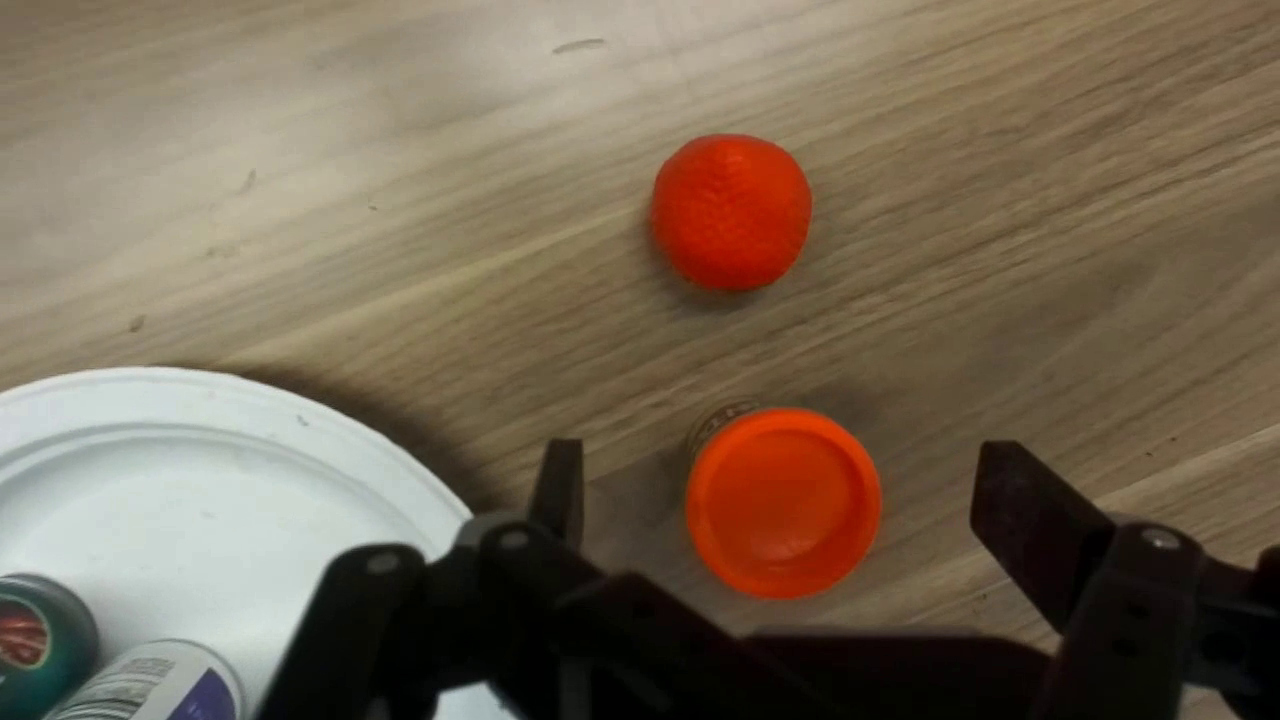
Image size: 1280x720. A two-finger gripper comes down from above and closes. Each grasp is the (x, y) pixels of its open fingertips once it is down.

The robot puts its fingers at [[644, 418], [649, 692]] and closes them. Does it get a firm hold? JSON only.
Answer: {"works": false, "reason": "slips"}

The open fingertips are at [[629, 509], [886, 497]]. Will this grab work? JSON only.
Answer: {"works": true}

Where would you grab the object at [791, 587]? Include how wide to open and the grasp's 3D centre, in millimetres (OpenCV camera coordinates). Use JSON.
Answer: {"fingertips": [[660, 547], [859, 401]], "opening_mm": 73, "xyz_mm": [34, 33, 218]}

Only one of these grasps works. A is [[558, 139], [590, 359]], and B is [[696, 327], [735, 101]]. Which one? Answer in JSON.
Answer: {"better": "B", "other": "misses"}

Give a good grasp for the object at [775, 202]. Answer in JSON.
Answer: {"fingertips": [[698, 106], [743, 323]]}

